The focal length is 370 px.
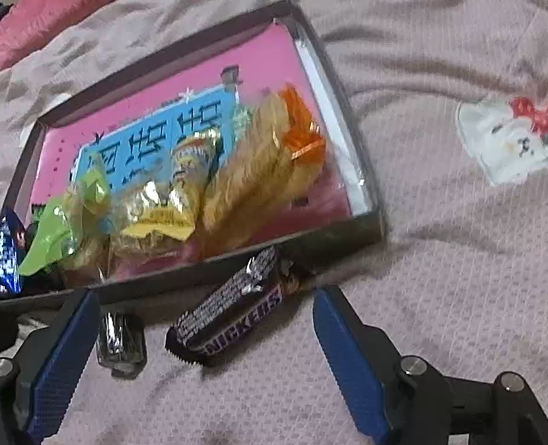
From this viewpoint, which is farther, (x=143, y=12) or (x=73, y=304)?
(x=143, y=12)

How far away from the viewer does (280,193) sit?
0.530ft

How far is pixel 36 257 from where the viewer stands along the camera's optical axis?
20.7 centimetres

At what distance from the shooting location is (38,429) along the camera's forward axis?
0.189ft

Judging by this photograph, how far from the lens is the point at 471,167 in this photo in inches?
7.27

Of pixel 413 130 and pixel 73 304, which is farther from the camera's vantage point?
pixel 413 130

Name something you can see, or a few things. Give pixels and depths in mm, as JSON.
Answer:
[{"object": "bedspread", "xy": [485, 26], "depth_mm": 219}]

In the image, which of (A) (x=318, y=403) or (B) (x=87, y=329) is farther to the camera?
(A) (x=318, y=403)

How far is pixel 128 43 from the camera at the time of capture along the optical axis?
0.392m

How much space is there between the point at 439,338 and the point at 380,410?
0.093m

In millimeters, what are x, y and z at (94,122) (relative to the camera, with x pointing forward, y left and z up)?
(338, 182, 103)

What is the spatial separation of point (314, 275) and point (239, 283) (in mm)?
41

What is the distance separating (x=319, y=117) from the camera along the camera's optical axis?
0.235m

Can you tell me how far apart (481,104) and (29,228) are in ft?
1.097

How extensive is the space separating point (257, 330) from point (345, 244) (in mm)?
63

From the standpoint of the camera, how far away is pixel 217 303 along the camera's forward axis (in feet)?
0.565

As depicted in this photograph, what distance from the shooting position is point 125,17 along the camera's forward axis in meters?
0.424

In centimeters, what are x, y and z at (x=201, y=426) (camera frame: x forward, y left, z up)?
(16.6, 3.3, -10.4)
